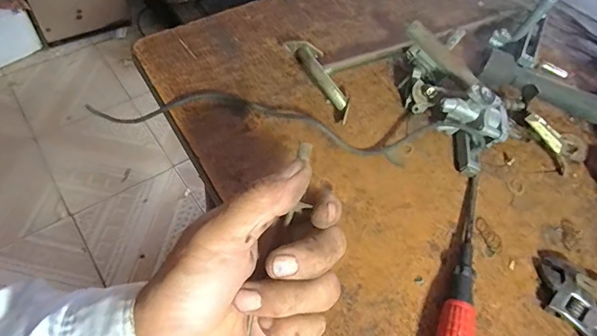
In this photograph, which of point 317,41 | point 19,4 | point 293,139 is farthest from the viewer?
point 19,4

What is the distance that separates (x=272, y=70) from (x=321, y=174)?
4.45 inches

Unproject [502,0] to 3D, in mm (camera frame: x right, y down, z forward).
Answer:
(217, -179, 475)

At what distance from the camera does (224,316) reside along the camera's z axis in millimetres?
225

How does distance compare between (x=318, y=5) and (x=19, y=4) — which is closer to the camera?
(x=318, y=5)

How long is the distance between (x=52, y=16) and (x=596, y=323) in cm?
150.8

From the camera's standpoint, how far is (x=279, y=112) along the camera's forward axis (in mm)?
367

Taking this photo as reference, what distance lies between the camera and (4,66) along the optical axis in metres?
1.333

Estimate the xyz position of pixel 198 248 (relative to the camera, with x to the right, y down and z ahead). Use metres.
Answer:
(-0.048, 0.039, 0.207)

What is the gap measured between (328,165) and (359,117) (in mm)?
57

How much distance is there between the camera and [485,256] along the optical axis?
32.6cm

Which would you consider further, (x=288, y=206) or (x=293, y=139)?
(x=293, y=139)

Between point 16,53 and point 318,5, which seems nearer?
point 318,5

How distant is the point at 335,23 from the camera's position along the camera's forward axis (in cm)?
43.5

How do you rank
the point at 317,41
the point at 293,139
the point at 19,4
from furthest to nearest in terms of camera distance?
the point at 19,4 > the point at 317,41 > the point at 293,139

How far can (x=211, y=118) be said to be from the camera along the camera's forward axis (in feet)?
1.166

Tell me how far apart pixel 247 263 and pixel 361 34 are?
0.953ft

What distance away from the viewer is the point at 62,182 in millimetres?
1184

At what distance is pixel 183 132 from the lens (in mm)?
346

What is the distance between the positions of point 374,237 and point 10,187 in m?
1.187

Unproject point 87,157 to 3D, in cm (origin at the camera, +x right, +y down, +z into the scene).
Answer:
(-61.8, -3.2, 123.7)

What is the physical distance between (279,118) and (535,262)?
0.221 m

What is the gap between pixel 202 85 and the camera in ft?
1.214
